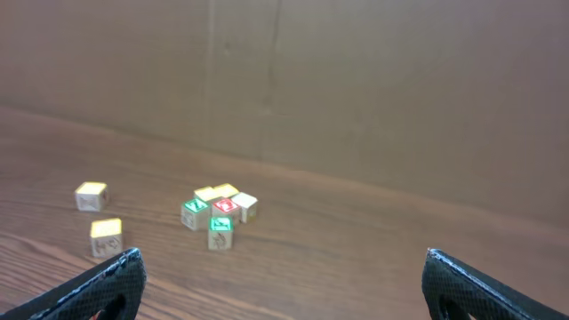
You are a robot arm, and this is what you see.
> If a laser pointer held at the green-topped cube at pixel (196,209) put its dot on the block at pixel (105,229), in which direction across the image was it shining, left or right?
left
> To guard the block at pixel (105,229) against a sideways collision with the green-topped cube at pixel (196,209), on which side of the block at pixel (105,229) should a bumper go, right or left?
right
